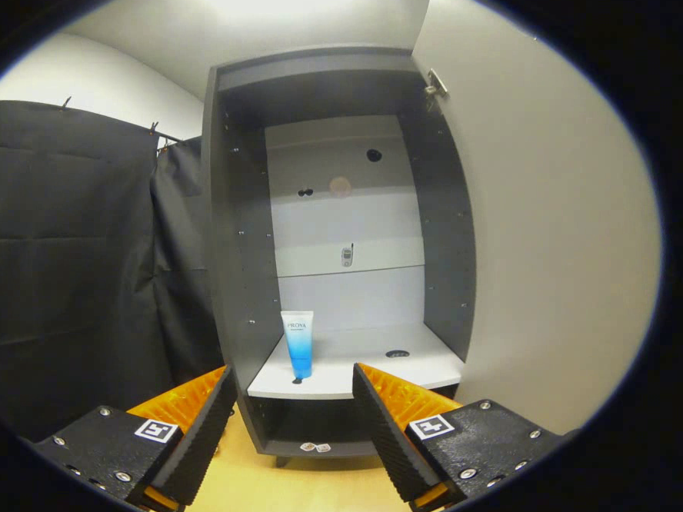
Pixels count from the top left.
I'm checking: the blue tube at (298,344) further than 30 in from the camera?
=> no
What's the camera depth reading for the white shelf at (348,351)? Measure in inches. Leave out the unit.
=> 17.9
please estimate depth for the open cabinet at (237,230)
Measure in inches. Leave out the unit.
=> 14.1
